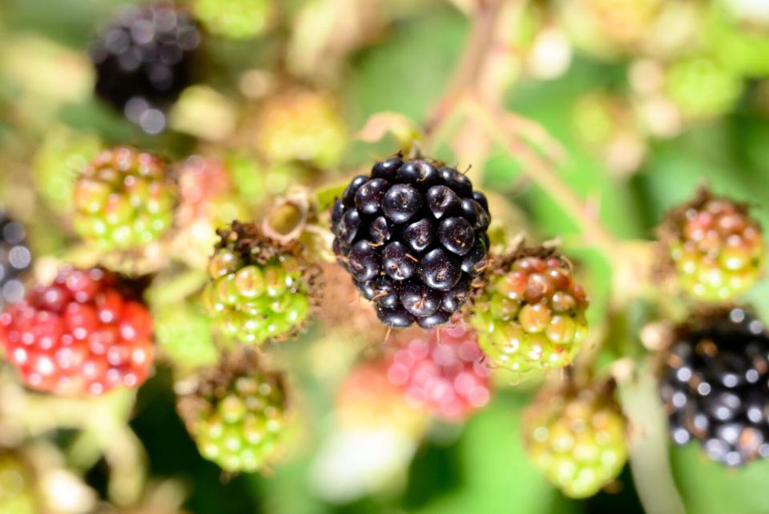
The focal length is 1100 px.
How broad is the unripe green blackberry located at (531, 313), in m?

0.013 meters

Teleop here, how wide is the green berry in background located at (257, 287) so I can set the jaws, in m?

0.012 meters

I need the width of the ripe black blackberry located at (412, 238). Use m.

0.016 meters

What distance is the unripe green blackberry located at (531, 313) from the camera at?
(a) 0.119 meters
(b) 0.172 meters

(a) 0.119 meters

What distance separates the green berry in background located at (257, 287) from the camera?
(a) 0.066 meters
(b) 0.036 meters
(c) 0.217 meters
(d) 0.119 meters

(d) 0.119 meters

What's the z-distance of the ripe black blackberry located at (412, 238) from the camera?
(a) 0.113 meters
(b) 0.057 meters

(a) 0.113 meters

